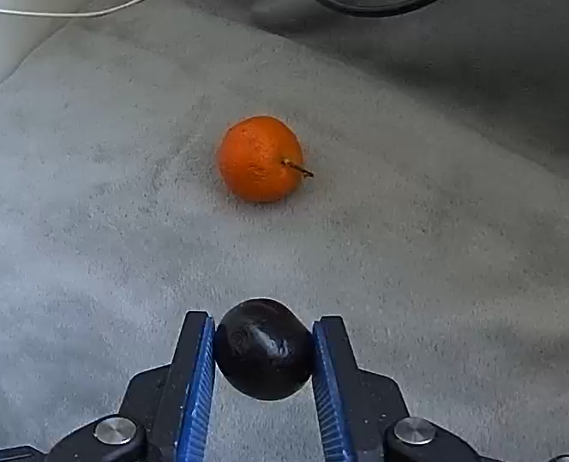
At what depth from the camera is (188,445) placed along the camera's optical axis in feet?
0.266

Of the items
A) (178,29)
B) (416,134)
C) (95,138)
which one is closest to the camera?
(416,134)

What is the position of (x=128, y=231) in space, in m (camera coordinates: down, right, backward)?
(0.001, -0.073, -0.241)

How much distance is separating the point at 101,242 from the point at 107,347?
0.173ft

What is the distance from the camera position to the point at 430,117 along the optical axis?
0.236 metres

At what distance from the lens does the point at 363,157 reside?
23.3 centimetres

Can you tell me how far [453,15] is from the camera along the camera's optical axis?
0.226 meters

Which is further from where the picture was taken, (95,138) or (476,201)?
(95,138)

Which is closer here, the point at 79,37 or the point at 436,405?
the point at 436,405

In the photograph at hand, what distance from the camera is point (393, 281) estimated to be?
20.6 cm

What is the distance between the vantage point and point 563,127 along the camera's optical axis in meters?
0.225

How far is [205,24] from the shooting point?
0.291 metres

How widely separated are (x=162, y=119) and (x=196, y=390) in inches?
7.87

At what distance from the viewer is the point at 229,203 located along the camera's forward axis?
237 millimetres

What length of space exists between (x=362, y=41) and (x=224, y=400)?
203 millimetres

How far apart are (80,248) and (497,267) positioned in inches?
7.45

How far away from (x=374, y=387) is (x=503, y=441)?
0.107 meters

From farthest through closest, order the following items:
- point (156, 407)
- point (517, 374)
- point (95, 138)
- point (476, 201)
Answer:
point (95, 138) → point (476, 201) → point (517, 374) → point (156, 407)

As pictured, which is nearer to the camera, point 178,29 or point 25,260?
point 25,260

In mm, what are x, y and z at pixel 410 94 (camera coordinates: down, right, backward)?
(-70, 66, -264)

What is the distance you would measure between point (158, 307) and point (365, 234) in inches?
3.66

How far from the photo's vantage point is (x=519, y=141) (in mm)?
239

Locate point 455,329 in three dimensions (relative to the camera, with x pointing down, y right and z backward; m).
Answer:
(0.038, 0.065, -0.192)
